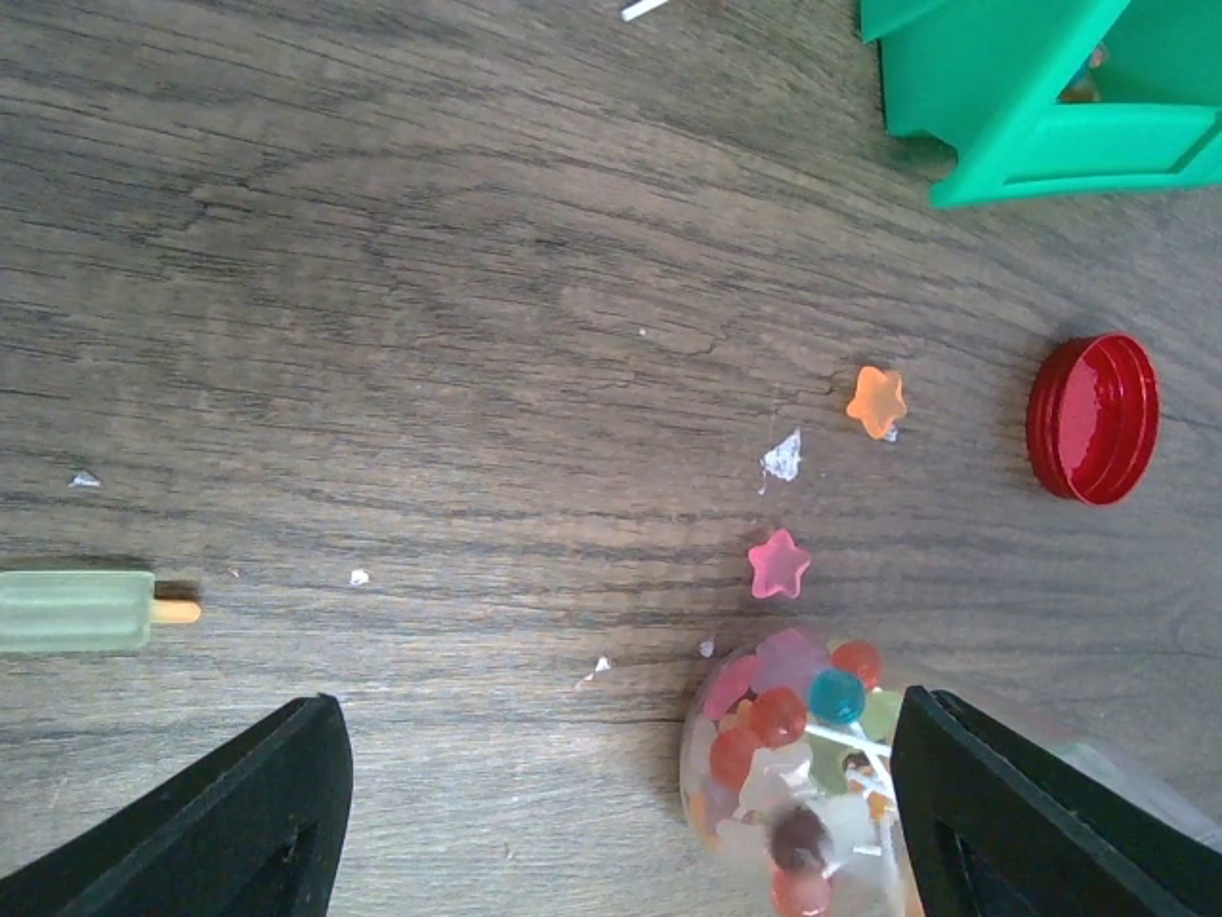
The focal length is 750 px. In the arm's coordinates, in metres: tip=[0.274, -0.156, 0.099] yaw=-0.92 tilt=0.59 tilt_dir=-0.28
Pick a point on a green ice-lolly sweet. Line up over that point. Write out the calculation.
Green ice-lolly sweet: at (52, 610)
Where the gripper would land: (438, 581)
Offset right in the picture ~ -0.074 m
Offset up in the picture ~ 0.005 m (as if seen from straight overhead; perspective puts the point's pixel below the landing spot)
Picture right, in the arm's axes = (cos(yaw), sin(yaw)) = (cos(-0.92), sin(-0.92)) = (0.606, -0.796)
Picture up, in the arm's axes = (-sin(yaw), cos(yaw)) = (0.796, 0.606)
Move = offset right * picture right + offset up * picture up = -0.074 * (0.606, -0.796) + 0.005 * (0.796, 0.606) = (-0.041, 0.062) m
Target = tip + move = (0.274, -0.156) + (-0.041, 0.062) = (0.233, -0.094) m
Length of the move = sqrt((-0.041)**2 + 0.062**2) = 0.074 m
Already lined up (within 0.02 m)? 0.074 >= 0.02, so no
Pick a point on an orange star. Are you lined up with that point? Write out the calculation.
Orange star: at (875, 405)
Where the gripper would land: (438, 581)
Offset right in the picture ~ 0.138 m
Offset up in the picture ~ 0.039 m
Picture right, in the arm's axes = (cos(yaw), sin(yaw)) = (cos(-0.92), sin(-0.92)) = (0.606, -0.796)
Picture up, in the arm's axes = (-sin(yaw), cos(yaw)) = (0.796, 0.606)
Move = offset right * picture right + offset up * picture up = 0.138 * (0.606, -0.796) + 0.039 * (0.796, 0.606) = (0.115, -0.086) m
Target = tip + move = (0.274, -0.156) + (0.115, -0.086) = (0.389, -0.242) m
Length of the move = sqrt(0.115**2 + (-0.086)**2) = 0.144 m
Lined up (within 0.02 m)? 0.144 >= 0.02, so no
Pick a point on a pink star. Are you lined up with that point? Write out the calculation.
Pink star: at (778, 562)
Where the gripper would land: (438, 581)
Offset right in the picture ~ 0.099 m
Offset up in the picture ~ -0.007 m (as if seen from straight overhead; perspective puts the point's pixel above the landing spot)
Picture right, in the arm's axes = (cos(yaw), sin(yaw)) = (cos(-0.92), sin(-0.92)) = (0.606, -0.796)
Picture up, in the arm's axes = (-sin(yaw), cos(yaw)) = (0.796, 0.606)
Move = offset right * picture right + offset up * picture up = 0.099 * (0.606, -0.796) + (-0.007) * (0.796, 0.606) = (0.054, -0.083) m
Target = tip + move = (0.274, -0.156) + (0.054, -0.083) = (0.328, -0.239) m
Length of the move = sqrt(0.054**2 + (-0.083)**2) = 0.099 m
Lined up (within 0.02 m)? 0.099 >= 0.02, so no
